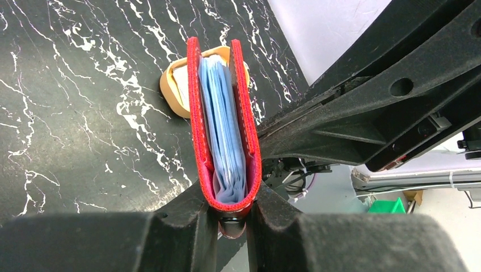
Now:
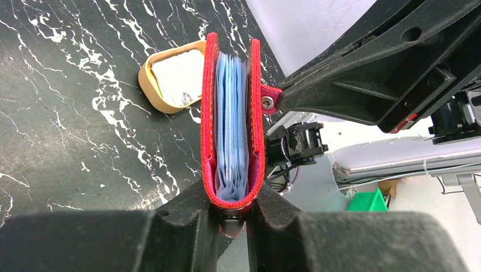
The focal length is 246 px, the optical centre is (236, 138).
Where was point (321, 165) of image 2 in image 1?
[338, 172]
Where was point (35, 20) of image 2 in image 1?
[68, 31]
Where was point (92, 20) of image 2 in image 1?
[119, 28]
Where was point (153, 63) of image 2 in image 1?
[174, 69]
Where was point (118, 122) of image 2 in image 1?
[139, 126]
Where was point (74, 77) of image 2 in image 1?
[101, 83]
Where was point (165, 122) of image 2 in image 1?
[184, 126]
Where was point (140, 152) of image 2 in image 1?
[159, 155]
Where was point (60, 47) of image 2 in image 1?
[89, 55]
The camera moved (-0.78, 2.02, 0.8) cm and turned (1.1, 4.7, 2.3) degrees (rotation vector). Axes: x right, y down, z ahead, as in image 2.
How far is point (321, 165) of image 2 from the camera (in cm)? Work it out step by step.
Match in image 1: (338, 172)
Lens distortion: small
Corrected for the turn = (338, 172) rotated by (-1.1, -4.7, -2.3) degrees = (317, 172)
Shift in y = 172 - 165 = 7 px, too small to triangulate
Depth ≈ 76.7 cm
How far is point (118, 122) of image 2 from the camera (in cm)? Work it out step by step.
Match in image 1: (139, 126)
Lens distortion: small
Corrected for the turn = (139, 126) rotated by (-1.1, -4.7, -2.3) degrees = (115, 135)
Shift in y = 135 - 122 = 13 px
Pixels from centre = 135 - 138 = -3 px
Depth = (focal length × move down - pixels from centre × move ahead) / shift = (246 × 2.02 - (-3) × 0.8) / 13 = (496.92 - (-2.4)) / 13 = 499.32 / 13 = 38.4 cm
